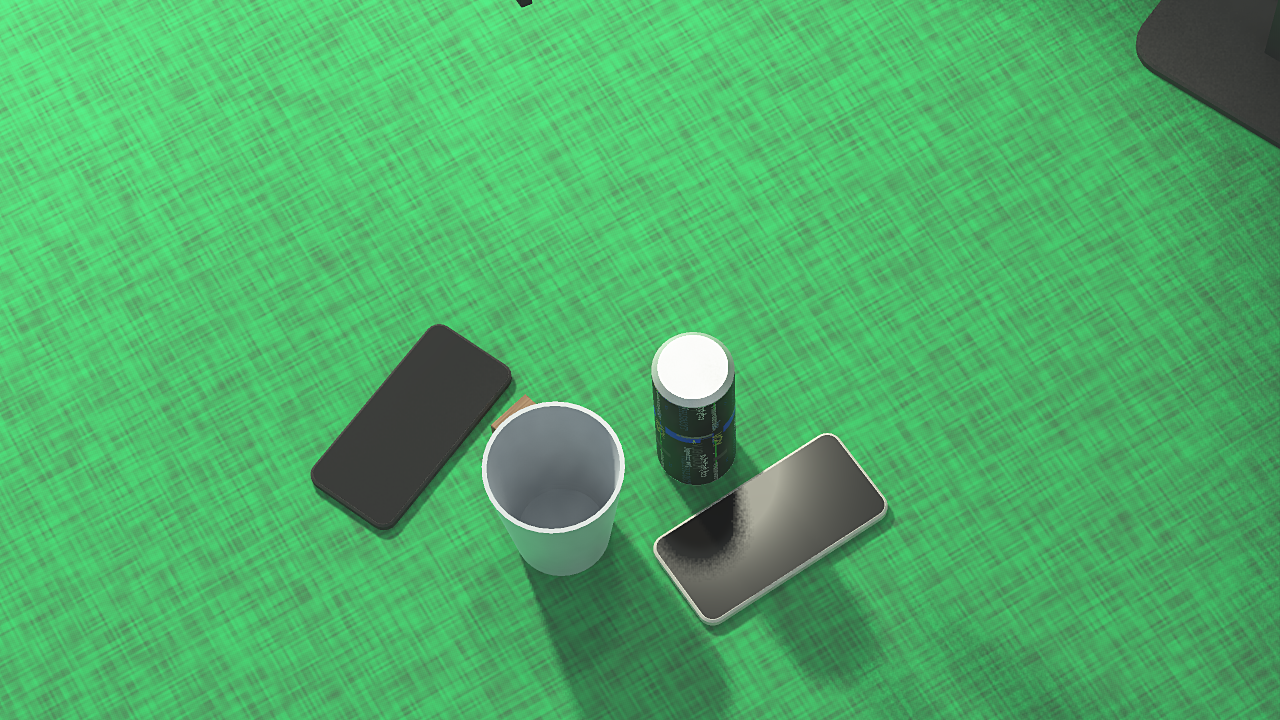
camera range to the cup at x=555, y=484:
2.25 metres
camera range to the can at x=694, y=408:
2.14 metres
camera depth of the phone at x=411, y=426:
2.28 metres
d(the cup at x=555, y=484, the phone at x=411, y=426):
0.11 metres
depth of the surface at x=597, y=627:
2.22 metres
